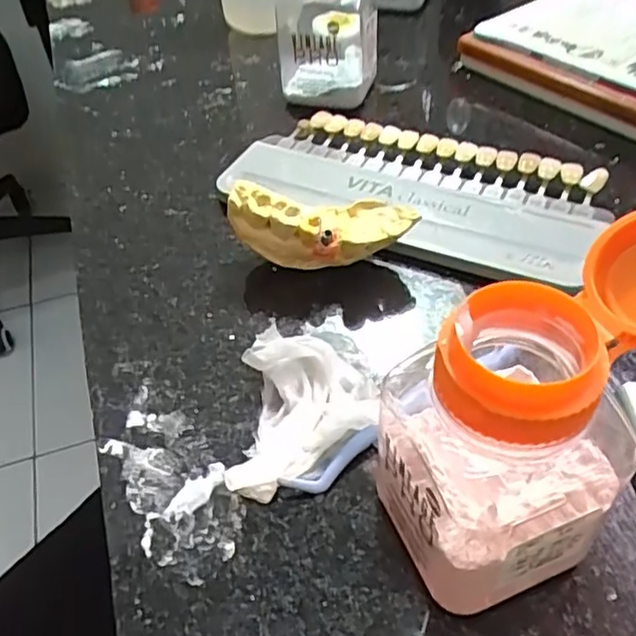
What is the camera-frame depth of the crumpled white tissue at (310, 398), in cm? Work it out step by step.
Edges: (273, 323), (273, 483)
True size across the view: about 4.4 cm
Apparent size = 483 - 323 = 160 px
Focal length: about 630 px
Depth = focal length * true size / apparent size = 630 * 4.4 / 160 = 17.3 cm
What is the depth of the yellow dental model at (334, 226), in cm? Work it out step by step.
Edges: (228, 194), (417, 222)
True size across the view: about 6.6 cm
Apparent size = sqrt((417 - 228)^2 + (222 - 194)^2) = 191 px
Depth = focal length * true size / apparent size = 630 * 6.6 / 191 = 21.8 cm
